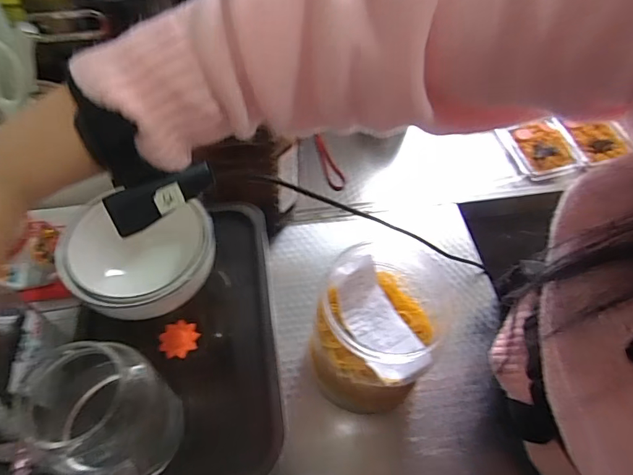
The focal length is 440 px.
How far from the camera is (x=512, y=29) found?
0.202 metres

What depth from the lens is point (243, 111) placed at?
262 mm

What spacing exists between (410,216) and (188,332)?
372 mm

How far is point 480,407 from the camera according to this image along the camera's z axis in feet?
1.629

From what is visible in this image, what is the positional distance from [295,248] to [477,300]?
24.8cm

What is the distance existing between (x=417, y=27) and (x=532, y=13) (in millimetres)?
50

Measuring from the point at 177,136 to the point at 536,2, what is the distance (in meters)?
0.194

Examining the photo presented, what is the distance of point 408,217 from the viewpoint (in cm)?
65.1

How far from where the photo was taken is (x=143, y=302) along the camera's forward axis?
36.0 centimetres

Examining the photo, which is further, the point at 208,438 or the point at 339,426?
the point at 339,426

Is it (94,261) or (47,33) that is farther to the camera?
(47,33)

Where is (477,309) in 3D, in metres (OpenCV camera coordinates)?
(0.206, 0.092, 0.569)

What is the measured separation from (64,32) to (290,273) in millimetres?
374

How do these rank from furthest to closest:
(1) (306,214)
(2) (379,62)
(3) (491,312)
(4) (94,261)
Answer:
(1) (306,214) → (3) (491,312) → (4) (94,261) → (2) (379,62)

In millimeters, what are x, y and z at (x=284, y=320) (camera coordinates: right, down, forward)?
(-40, 103, 549)

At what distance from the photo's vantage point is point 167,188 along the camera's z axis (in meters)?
0.287

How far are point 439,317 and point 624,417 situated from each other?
327 millimetres

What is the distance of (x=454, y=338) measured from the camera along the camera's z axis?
547mm

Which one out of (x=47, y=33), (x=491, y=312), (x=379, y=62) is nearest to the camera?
(x=379, y=62)

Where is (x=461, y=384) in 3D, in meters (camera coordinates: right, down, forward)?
(0.167, 0.169, 0.512)

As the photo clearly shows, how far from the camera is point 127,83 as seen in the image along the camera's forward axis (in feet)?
0.780

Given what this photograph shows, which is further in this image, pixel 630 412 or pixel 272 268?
pixel 272 268

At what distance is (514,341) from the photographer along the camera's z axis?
1.467 ft
